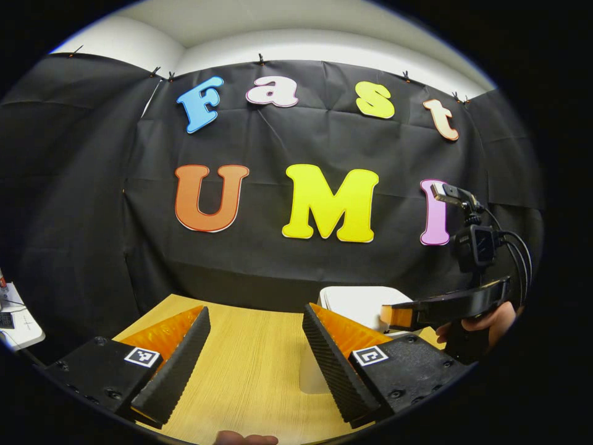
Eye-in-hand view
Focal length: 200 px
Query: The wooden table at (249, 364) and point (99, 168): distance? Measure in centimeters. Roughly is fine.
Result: They're about 88 cm apart.
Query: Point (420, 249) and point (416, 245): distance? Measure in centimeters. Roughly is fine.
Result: They're about 3 cm apart.
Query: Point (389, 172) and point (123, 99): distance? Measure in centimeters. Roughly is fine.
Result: They're about 113 cm apart.
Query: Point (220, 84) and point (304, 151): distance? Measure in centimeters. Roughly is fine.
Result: They're about 53 cm apart.
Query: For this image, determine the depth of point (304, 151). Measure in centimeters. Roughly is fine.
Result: Around 67 cm.
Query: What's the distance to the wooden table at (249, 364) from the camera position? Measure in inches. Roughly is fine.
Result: 15 in.
